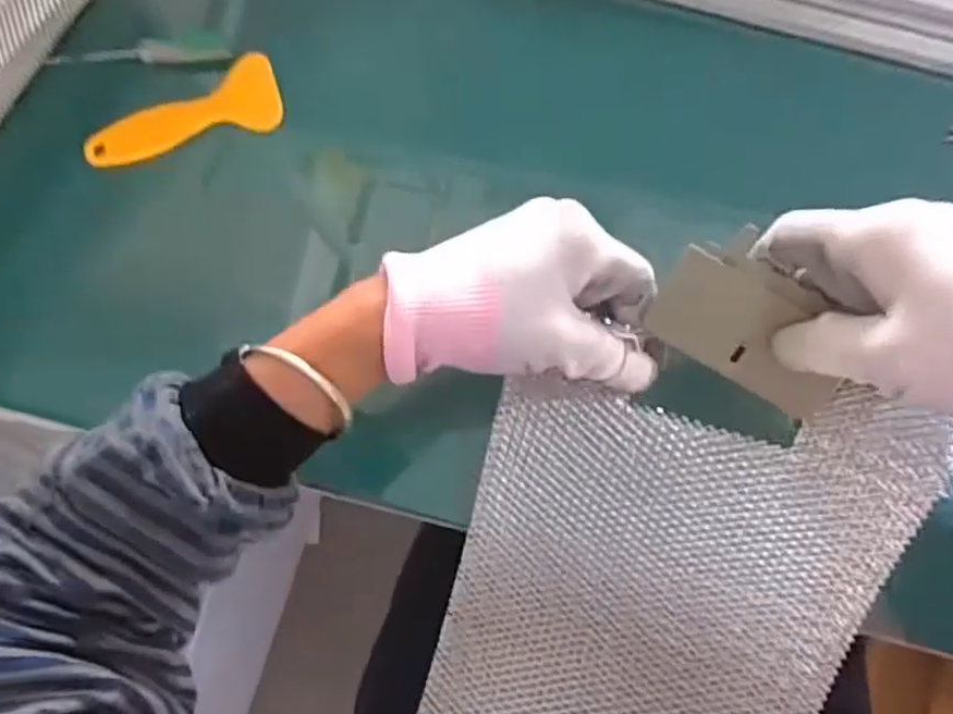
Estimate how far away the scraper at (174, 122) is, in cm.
44.3
